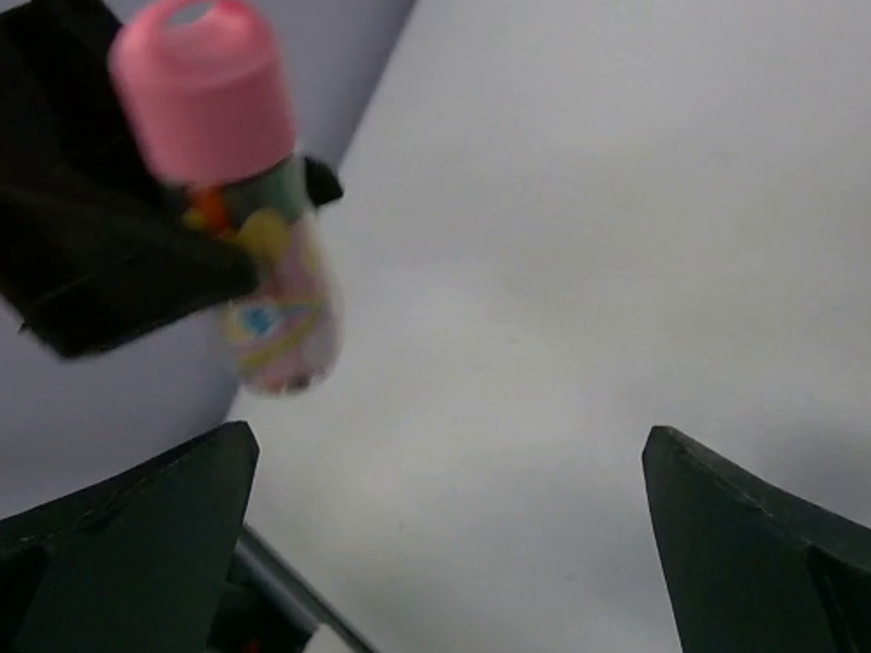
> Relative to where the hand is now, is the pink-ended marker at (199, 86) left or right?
Looks like left.
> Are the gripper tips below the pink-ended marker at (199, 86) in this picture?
Yes.
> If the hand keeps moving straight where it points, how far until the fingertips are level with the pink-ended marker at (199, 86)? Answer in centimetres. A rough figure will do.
It's 7 centimetres.
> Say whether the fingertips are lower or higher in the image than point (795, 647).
The fingertips are higher in the image.
